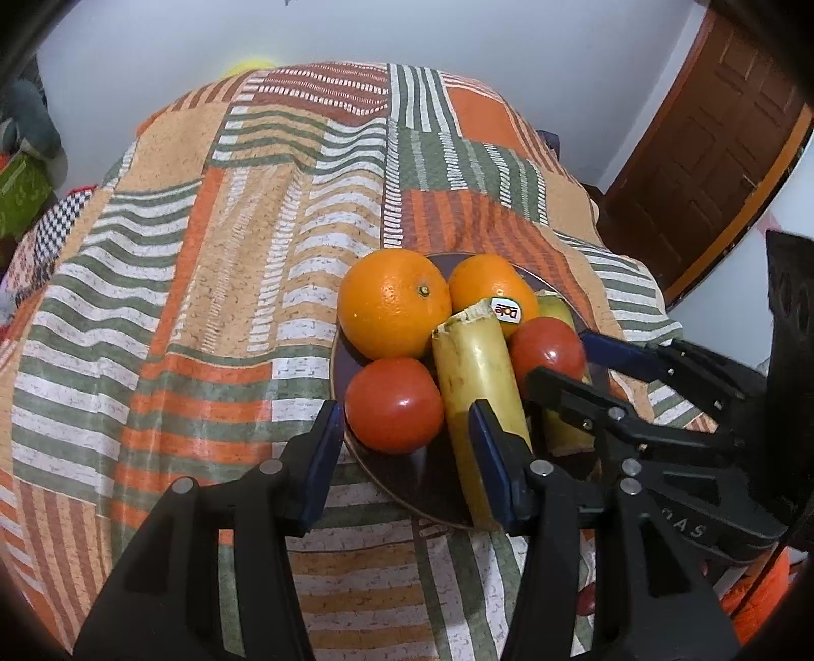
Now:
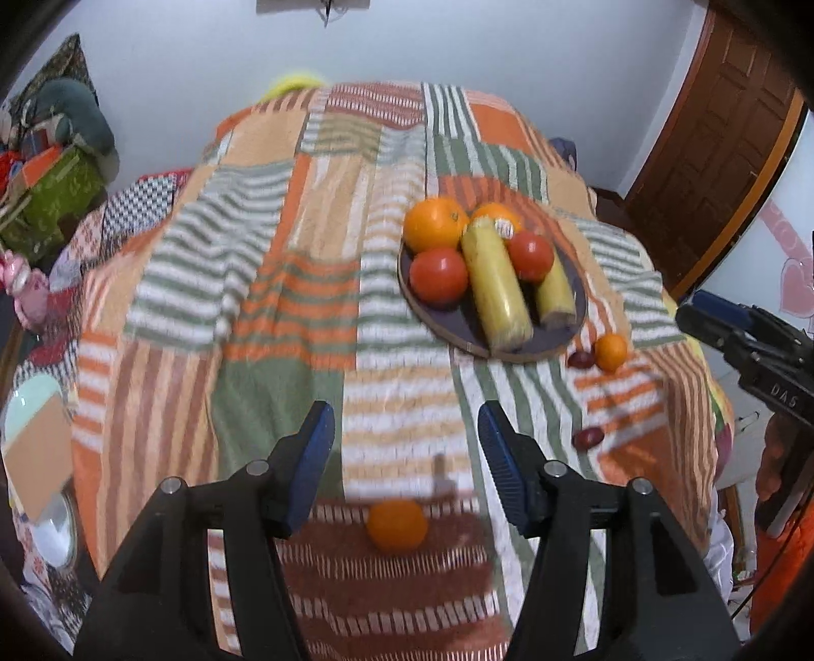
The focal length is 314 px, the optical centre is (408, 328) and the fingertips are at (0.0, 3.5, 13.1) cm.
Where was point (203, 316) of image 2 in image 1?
[80, 451]
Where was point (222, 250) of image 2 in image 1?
[96, 340]
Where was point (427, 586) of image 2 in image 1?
out of view
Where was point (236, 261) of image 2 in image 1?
[112, 360]
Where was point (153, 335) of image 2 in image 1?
[40, 478]
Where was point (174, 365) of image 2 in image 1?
[70, 511]
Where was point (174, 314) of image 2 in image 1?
[52, 447]
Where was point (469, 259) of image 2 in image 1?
[447, 387]
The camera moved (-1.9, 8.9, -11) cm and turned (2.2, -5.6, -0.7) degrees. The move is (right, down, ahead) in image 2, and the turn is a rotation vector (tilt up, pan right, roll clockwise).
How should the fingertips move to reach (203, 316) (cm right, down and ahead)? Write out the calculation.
Same point in image 1: (80, 451)
Lens distortion: too large to triangulate
Depth by eye ≈ 23.0 cm
Right of the camera ≈ -17.8 cm
Down from the camera ≈ -1.0 cm
From the fingertips = (right, down, depth) - fingertips = (-17.8, -1.0, 23.0) - (0.0, 3.5, 13.1) = (-17.8, -4.5, 9.9) cm
Would closing now pinch that exact spot? no
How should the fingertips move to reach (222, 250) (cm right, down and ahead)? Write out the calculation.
Same point in image 1: (96, 340)
Lens distortion: too large to triangulate
Depth by eye ≈ 26.6 cm
Right of the camera ≈ -18.5 cm
Down from the camera ≈ -7.7 cm
From the fingertips = (right, down, depth) - fingertips = (-18.5, -7.7, 26.6) - (0.0, 3.5, 13.1) = (-18.5, -11.2, 13.5) cm
Would closing now pinch that exact spot? no
